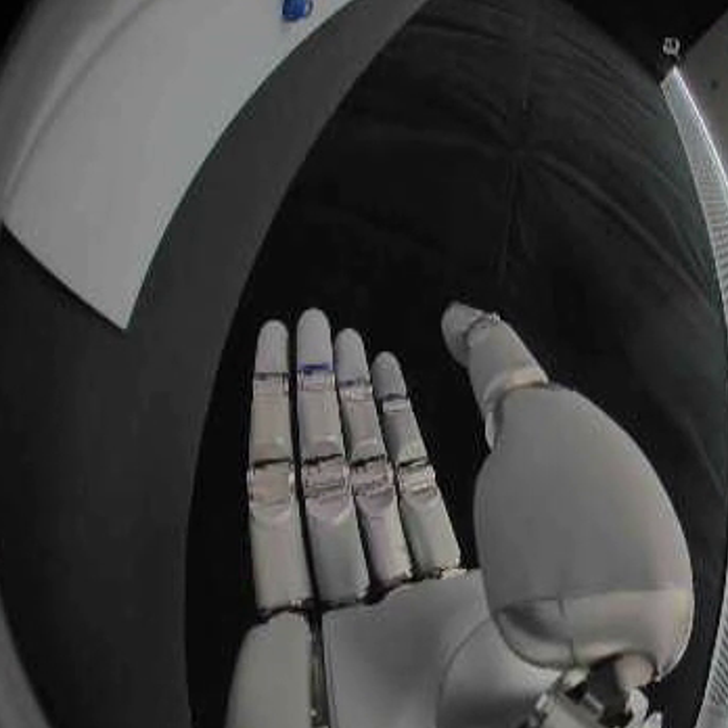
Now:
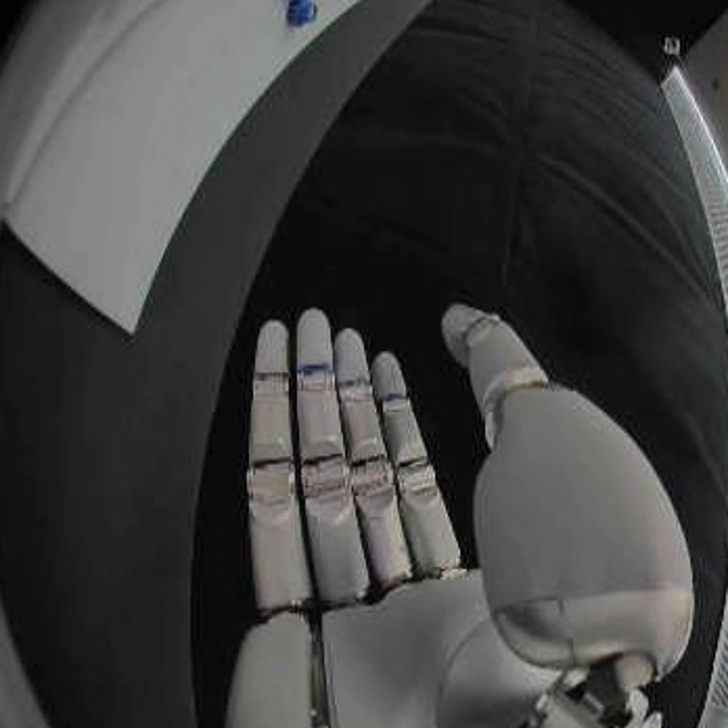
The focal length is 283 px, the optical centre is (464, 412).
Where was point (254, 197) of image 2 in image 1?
[251, 193]
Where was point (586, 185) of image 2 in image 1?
[586, 185]
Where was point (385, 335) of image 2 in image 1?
[385, 335]
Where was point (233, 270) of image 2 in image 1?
[229, 267]
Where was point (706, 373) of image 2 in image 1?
[705, 374]
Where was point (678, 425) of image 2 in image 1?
[678, 426]
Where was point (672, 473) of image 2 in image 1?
[671, 474]
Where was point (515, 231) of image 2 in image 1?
[515, 230]
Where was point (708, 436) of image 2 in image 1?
[707, 437]
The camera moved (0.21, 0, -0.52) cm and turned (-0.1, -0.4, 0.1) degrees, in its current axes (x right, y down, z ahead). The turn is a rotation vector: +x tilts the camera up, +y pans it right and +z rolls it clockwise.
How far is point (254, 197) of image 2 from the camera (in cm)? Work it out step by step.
Same point in image 1: (251, 193)
Lens distortion: too large to triangulate
Estimated depth ≈ 19.5 cm
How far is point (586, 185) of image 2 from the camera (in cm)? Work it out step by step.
Same point in image 1: (586, 185)
Lens distortion: too large to triangulate
Estimated depth ≈ 85.1 cm
